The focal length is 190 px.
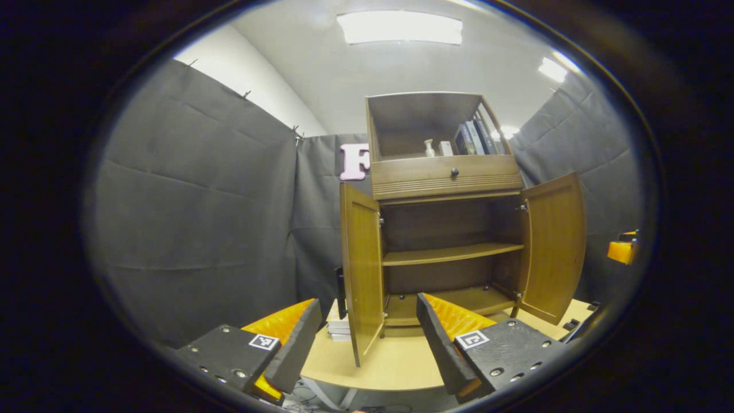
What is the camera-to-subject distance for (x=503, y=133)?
23.38 inches

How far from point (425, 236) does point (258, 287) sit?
0.96 meters

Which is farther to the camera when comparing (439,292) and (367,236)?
(439,292)

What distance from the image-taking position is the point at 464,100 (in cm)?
74.9

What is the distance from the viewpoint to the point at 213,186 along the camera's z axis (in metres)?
0.66

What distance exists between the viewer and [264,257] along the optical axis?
906mm

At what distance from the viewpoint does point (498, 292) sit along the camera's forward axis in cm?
64.9

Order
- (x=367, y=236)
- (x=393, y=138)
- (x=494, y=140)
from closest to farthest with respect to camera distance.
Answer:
(x=367, y=236), (x=494, y=140), (x=393, y=138)

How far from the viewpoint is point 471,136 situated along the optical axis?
0.76 m

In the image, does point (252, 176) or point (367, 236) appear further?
point (252, 176)

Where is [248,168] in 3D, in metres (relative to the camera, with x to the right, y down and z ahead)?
(-0.703, -0.267, 0.916)

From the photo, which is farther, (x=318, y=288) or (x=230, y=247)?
(x=318, y=288)

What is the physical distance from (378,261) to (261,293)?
734mm

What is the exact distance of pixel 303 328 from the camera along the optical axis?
9.9 cm

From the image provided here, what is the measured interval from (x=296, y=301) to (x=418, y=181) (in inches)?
43.57

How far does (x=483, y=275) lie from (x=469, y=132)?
0.89 metres

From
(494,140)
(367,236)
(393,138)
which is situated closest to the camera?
(367,236)

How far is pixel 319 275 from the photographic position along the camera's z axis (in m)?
1.18

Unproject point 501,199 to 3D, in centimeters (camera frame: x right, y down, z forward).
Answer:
(61.7, -4.0, 67.4)

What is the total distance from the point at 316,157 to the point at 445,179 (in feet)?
3.75

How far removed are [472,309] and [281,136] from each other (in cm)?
175.9

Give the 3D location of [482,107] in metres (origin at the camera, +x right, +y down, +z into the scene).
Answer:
(0.634, -0.618, 0.709)

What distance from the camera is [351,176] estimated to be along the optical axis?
1391 mm
